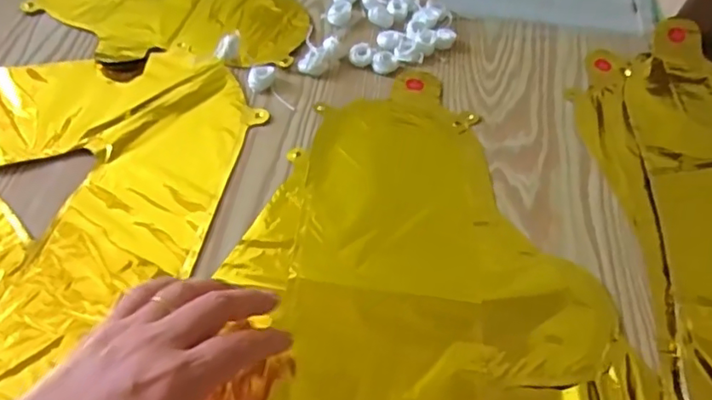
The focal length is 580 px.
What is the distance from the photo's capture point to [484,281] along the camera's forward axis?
389mm

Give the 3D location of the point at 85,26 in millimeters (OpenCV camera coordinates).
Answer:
(-241, -154, 520)

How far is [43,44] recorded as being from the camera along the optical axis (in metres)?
0.504

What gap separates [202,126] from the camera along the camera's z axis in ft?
1.503

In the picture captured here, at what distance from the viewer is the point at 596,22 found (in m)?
0.582

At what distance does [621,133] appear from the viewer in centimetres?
49.0

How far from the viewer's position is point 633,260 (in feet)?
1.350

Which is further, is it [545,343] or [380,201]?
[380,201]

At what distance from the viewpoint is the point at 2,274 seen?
37.0cm

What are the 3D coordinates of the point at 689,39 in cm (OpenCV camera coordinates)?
(31.2, -15.0, 54.6)

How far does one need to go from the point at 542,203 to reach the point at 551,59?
0.576 feet

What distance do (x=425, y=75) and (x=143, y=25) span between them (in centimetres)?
25.7

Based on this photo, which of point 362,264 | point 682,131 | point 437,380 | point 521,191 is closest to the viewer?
point 437,380

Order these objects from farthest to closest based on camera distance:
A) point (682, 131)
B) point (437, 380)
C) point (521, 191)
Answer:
point (682, 131) > point (521, 191) > point (437, 380)

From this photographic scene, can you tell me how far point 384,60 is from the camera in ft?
1.674

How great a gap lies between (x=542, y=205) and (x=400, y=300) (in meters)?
0.138

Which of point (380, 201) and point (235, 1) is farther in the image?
point (235, 1)

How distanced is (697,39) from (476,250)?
332 mm

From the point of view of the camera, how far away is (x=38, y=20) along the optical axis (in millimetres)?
517

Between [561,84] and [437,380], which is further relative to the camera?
[561,84]

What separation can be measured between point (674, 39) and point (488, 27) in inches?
6.82

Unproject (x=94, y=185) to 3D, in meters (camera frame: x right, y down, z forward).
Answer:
(-0.184, -0.011, 0.412)

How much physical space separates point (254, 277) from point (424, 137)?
17.9 cm
